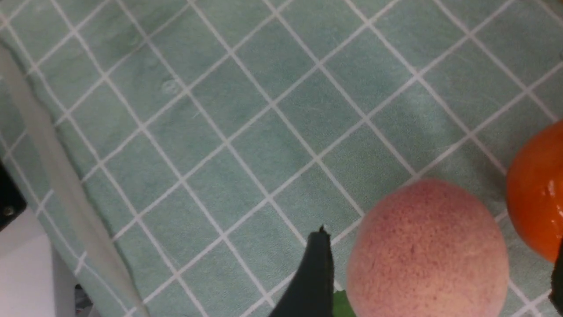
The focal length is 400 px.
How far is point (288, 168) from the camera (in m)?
0.267
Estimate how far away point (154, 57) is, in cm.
29.6
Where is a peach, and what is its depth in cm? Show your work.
Pixel: (429, 250)
Endpoints: (353, 247), (506, 247)
Size in pixels = 506 - 353 = 153 px
True size ~ 7.1 cm
Depth = focal length * true size / size in pixels = 400 * 7.1 / 153 = 18.6 cm
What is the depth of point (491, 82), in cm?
24.9
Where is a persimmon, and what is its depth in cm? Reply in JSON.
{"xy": [536, 193], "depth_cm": 19.2}
